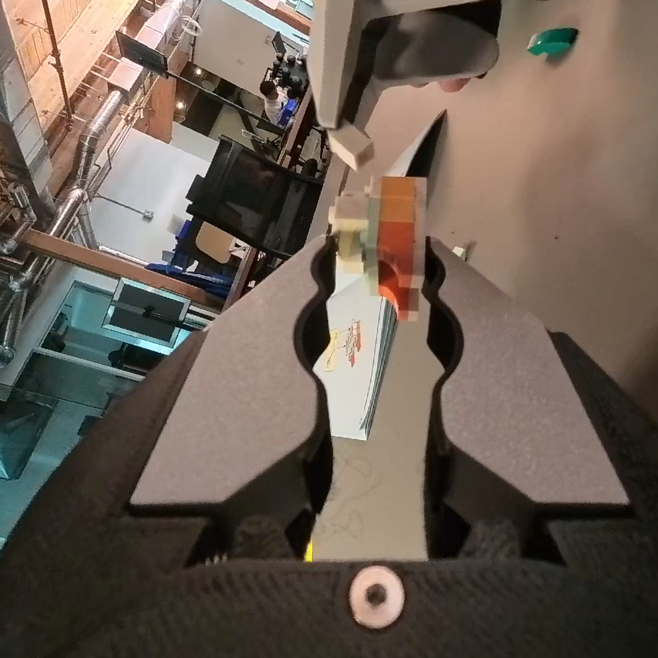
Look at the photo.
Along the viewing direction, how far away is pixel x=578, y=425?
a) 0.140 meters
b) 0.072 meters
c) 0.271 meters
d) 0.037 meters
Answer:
b
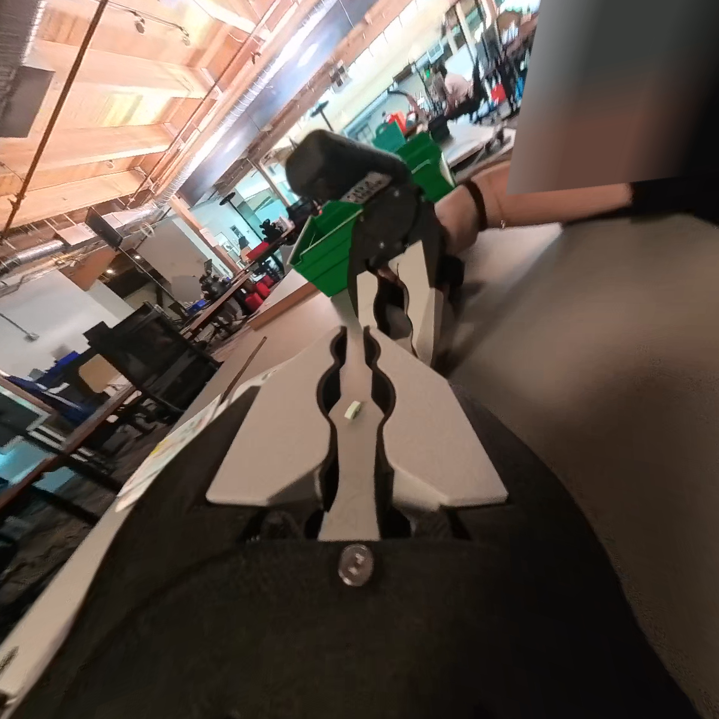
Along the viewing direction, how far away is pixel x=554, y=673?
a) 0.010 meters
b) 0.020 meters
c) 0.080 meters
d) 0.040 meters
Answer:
d
